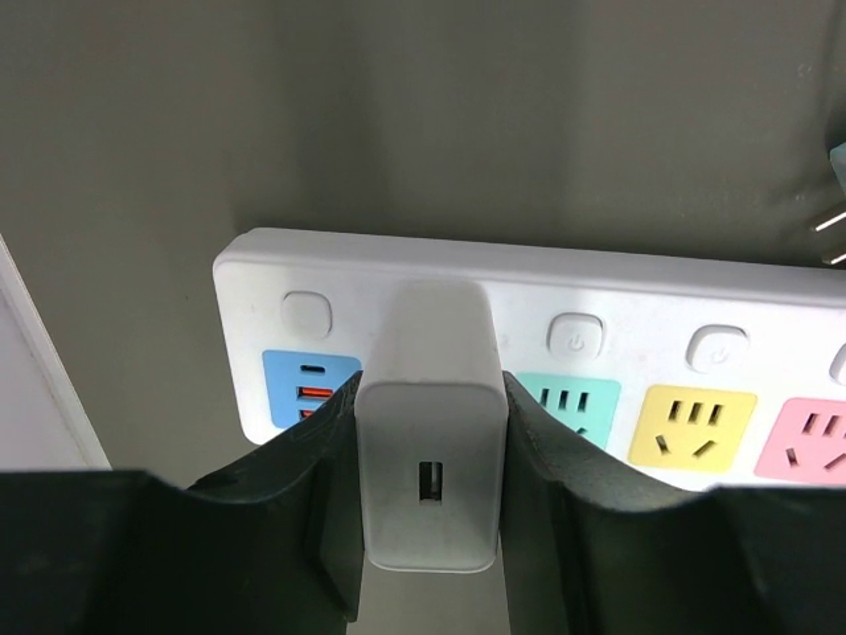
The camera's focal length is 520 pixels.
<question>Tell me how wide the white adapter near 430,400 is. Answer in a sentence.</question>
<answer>The span of the white adapter near 430,400 from edge to edge is 1.2 inches.</answer>
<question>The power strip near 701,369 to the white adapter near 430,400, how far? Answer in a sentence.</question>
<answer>The segment joining the power strip near 701,369 and the white adapter near 430,400 has a length of 3.7 inches.</answer>
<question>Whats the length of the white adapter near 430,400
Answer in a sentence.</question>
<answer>The longest measurement of the white adapter near 430,400 is around 3.0 inches.</answer>
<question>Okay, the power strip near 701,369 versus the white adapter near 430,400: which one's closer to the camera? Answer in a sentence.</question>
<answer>Comparing the power strip near 701,369 and the white adapter near 430,400, the smaller distance from the camera belongs to the white adapter.</answer>
